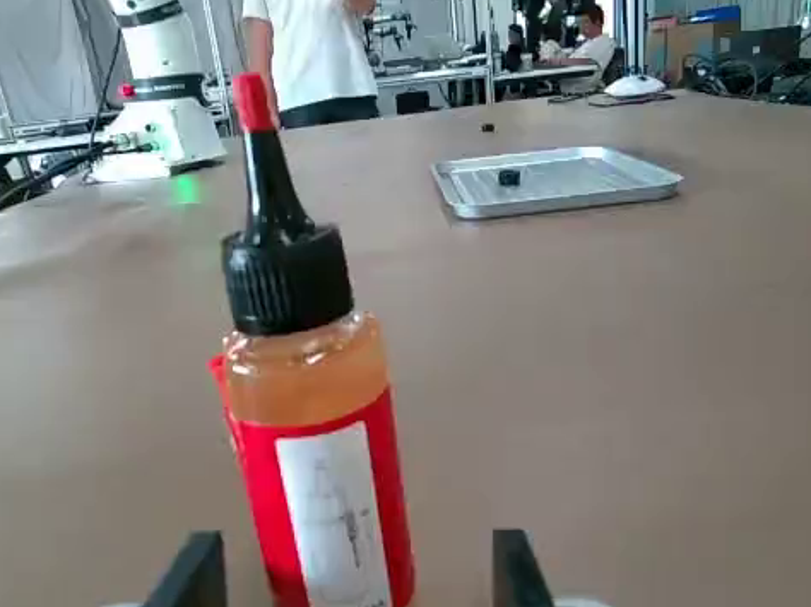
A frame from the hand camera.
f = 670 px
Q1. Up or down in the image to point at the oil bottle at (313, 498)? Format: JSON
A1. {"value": "up"}

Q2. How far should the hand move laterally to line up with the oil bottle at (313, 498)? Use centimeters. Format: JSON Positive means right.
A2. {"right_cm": -0.7}

